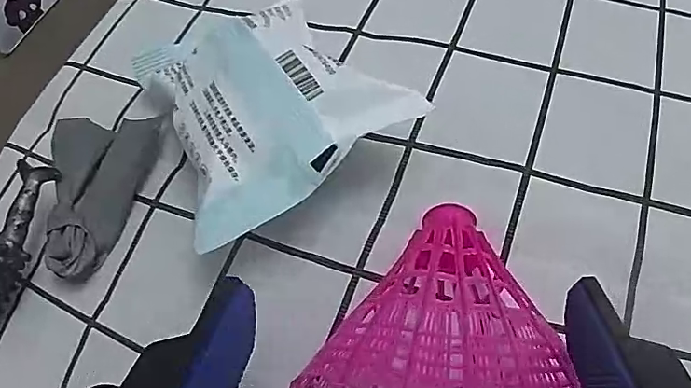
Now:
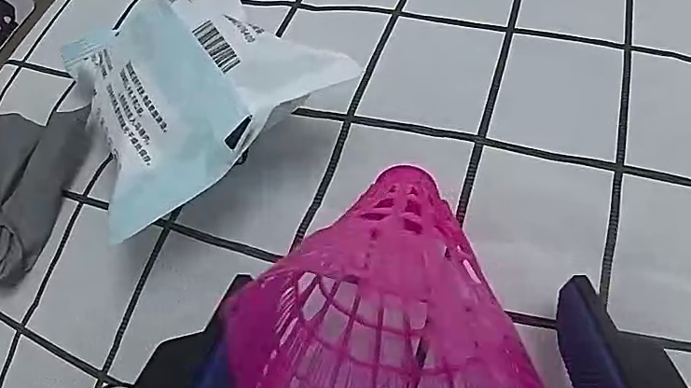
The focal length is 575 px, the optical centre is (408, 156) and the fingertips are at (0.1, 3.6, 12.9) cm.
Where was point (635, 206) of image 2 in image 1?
[659, 236]
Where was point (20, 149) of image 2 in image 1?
[92, 153]
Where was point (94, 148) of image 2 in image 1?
[164, 156]
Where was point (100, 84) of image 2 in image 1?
[181, 99]
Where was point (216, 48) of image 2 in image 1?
[300, 77]
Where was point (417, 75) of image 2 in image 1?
[470, 108]
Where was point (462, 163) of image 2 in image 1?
[511, 191]
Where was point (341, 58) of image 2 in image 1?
[410, 93]
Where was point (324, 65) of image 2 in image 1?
[394, 98]
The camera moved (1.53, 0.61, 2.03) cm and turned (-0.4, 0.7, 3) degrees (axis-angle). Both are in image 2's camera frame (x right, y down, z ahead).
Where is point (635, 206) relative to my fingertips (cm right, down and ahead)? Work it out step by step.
Match in image 1: (659, 236)
Lens distortion: too large to triangulate
Depth ≈ 14.1 cm
Right of the camera ≈ 5.9 cm
Down from the camera ≈ 1.3 cm
Offset = (right, down, depth) − fingertips = (5.9, 1.3, 14.1) − (0.1, 3.6, 12.9) = (5.8, -2.3, 1.2) cm
If I closed now, would that point be between the fingertips? no
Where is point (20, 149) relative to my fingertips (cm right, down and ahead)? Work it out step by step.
Match in image 1: (92, 153)
Lens distortion: too large to triangulate
Depth ≈ 16.2 cm
Right of the camera ≈ -13.1 cm
Down from the camera ≈ -0.2 cm
Offset = (right, down, depth) − fingertips = (-13.1, -0.2, 16.2) − (0.1, 3.6, 12.9) = (-13.2, -3.8, 3.3) cm
If I closed now, would that point be between the fingertips? no
